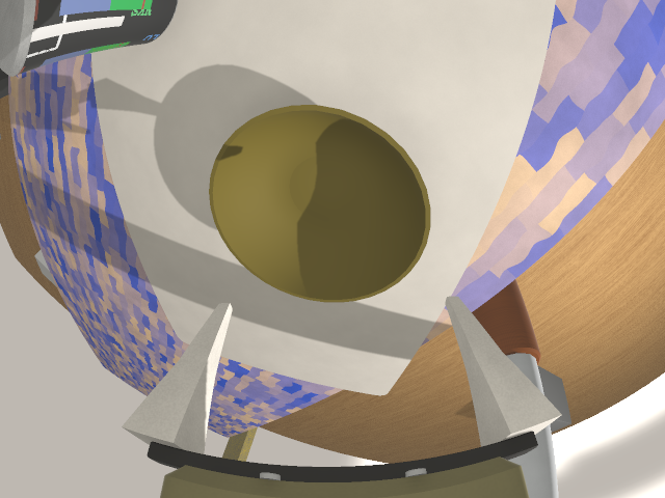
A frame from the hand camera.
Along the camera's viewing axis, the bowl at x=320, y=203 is 21 cm out.
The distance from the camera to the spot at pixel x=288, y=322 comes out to 32 cm.
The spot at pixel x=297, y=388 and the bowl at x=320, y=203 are 37 cm apart.
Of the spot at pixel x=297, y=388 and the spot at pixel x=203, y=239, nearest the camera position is the spot at pixel x=203, y=239.
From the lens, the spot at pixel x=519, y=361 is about 25 cm away.
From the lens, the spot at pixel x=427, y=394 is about 194 cm away.
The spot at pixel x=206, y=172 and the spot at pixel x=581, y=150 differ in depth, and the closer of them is the spot at pixel x=581, y=150.
